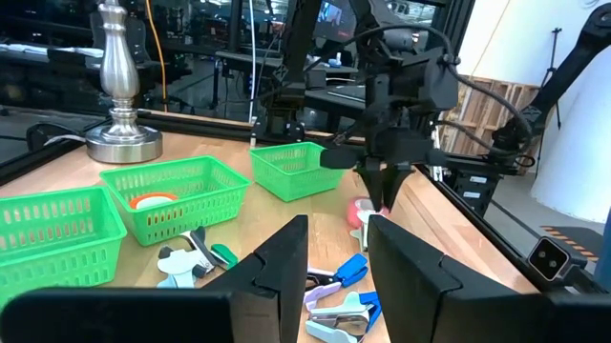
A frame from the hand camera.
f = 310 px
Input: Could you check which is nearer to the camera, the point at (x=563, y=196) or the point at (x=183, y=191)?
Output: Depth-wise, of the point at (x=563, y=196) and the point at (x=183, y=191), the nearer is the point at (x=183, y=191).
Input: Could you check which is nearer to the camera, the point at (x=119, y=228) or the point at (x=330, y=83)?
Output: Depth-wise, of the point at (x=119, y=228) and the point at (x=330, y=83), the nearer is the point at (x=119, y=228).
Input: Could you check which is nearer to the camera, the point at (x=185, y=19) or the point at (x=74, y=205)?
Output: Depth-wise, of the point at (x=185, y=19) and the point at (x=74, y=205), the nearer is the point at (x=74, y=205).
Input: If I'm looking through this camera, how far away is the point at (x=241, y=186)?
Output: The z-distance from the camera to the point at (x=241, y=186) is 411 mm.
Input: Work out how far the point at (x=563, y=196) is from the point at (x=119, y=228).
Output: The direct distance between the point at (x=563, y=196) and the point at (x=119, y=228) works out to 3586 mm.
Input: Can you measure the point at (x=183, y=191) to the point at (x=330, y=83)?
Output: The 3D distance between the point at (x=183, y=191) and the point at (x=330, y=83) comes to 1064 mm.
